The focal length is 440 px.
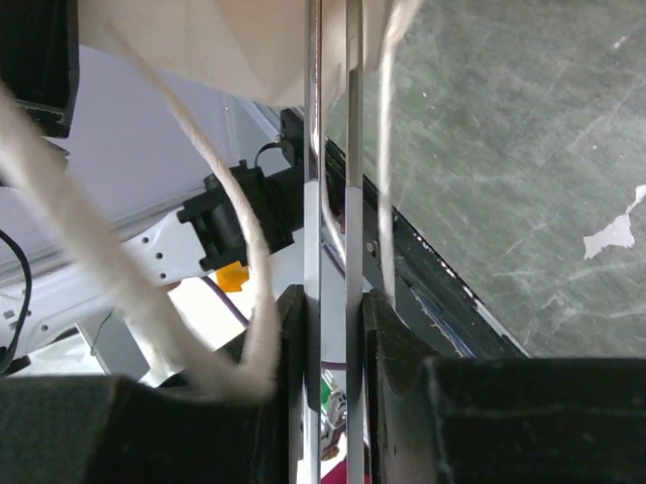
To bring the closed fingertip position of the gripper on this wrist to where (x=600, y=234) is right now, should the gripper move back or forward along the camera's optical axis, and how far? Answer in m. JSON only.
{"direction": "forward", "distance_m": 0.077}

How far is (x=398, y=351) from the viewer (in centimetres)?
8.7

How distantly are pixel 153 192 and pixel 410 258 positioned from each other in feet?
1.581

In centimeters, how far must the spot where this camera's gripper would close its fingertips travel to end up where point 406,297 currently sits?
29.7

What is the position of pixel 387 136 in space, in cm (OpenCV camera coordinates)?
(5.4, -8.7, 35.9)

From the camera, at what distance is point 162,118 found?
2.127 ft

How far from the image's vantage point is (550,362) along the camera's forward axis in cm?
3.3

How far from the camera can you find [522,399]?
31mm

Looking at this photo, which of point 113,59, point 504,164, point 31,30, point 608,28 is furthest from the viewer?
point 113,59

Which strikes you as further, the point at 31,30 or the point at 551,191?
the point at 551,191

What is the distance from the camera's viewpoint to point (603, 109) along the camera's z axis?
0.650 ft

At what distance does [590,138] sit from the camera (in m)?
0.209

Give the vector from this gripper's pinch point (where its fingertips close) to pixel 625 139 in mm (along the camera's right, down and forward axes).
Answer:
(137, -66, 45)

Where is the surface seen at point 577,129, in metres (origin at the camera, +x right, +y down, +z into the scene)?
(0.130, -0.058, 0.213)

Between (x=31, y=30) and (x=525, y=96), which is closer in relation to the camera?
(x=31, y=30)

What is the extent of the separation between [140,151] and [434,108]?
1.646 feet

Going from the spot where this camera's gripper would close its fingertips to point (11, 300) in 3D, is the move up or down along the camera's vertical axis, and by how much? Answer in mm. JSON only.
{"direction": "down", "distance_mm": 32}

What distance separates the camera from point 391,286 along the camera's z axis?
454 mm

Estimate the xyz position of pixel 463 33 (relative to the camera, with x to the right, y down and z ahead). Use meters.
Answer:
(0.083, -0.123, 0.251)

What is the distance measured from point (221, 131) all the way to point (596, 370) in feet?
2.413

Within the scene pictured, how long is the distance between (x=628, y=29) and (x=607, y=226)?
3.78 inches

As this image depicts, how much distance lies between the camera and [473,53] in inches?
9.83

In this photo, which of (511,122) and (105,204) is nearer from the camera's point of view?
(511,122)

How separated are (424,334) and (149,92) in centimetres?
48.4

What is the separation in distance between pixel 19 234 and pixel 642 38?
2.360 feet

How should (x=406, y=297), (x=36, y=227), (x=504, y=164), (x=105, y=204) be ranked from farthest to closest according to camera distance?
(x=105, y=204), (x=36, y=227), (x=406, y=297), (x=504, y=164)

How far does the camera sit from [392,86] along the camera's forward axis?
0.327 metres
